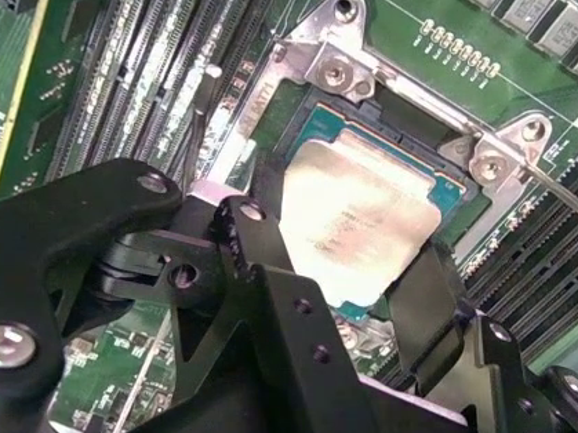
Q1. Is the spot at pixel (100, 317) nearer the camera than the spot at pixel (18, 345), or is it the reverse?
A1. The spot at pixel (18, 345)

Q2. Give me the range from the camera to the spot at pixel (437, 320).
A2. 12.8 centimetres

Q3. Next, the distance between the spot at pixel (340, 382) and the spot at pixel (375, 321).
A3. 10.0 centimetres

Q4. Depth reading at the spot at pixel (340, 382)?
A4. 7.3 centimetres

Q5. In this picture, how far from the camera is the spot at pixel (375, 321)?
A5. 17.1 centimetres

Q6. Checking: how far is the spot at pixel (18, 345) from the spot at pixel (193, 196)?
A6. 6.5 centimetres

